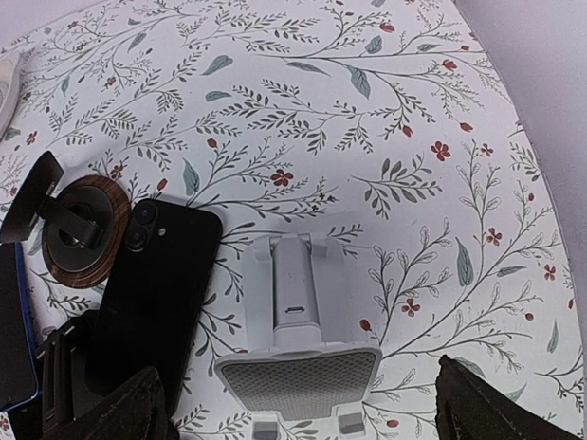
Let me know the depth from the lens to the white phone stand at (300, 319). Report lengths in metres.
0.142 metres
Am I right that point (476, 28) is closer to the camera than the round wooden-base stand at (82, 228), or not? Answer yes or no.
No
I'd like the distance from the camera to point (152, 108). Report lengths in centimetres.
25.7 centimetres
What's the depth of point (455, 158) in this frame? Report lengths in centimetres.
23.2 centimetres
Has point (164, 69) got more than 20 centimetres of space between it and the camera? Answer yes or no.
Yes
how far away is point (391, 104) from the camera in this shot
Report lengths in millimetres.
249 millimetres
